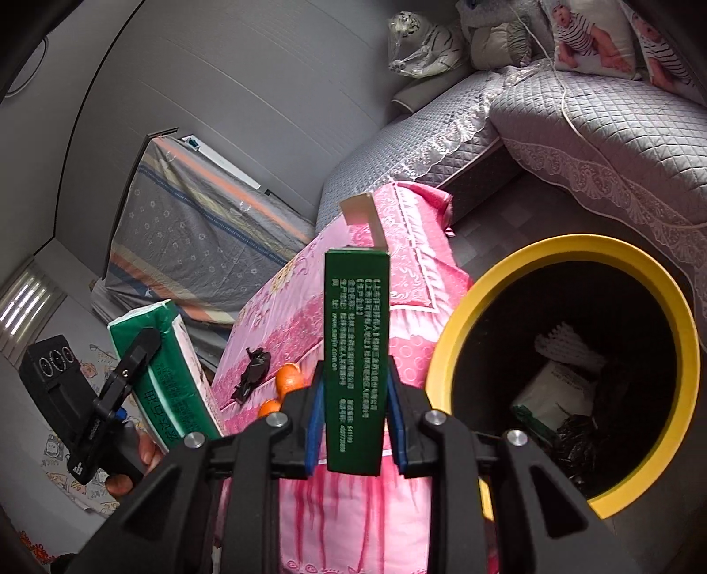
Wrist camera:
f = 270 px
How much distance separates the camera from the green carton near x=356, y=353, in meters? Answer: 0.099
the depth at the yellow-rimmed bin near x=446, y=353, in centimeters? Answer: 27.1
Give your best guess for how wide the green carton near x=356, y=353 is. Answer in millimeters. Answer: 24
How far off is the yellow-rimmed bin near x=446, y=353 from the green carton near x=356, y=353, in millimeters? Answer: 200
